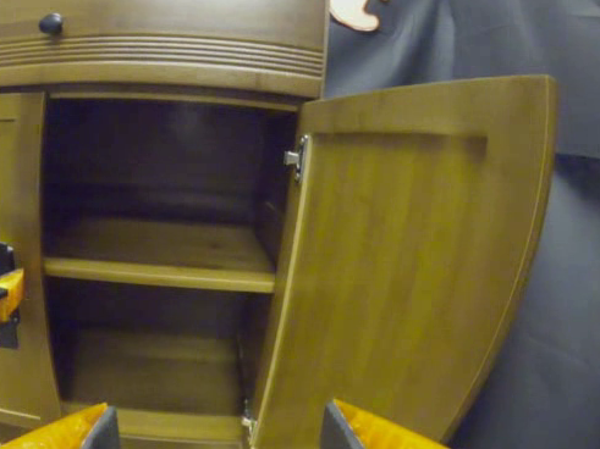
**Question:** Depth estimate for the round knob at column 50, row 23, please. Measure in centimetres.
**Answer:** 29.9 cm

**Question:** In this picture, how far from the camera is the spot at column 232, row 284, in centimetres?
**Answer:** 44.6 cm

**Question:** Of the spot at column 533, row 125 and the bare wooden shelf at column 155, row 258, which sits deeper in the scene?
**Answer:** the bare wooden shelf at column 155, row 258

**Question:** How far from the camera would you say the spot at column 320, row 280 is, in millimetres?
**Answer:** 369 mm

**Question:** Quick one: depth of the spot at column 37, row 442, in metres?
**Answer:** 0.084 m

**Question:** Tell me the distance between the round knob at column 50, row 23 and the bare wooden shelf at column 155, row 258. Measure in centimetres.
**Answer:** 35.1 cm

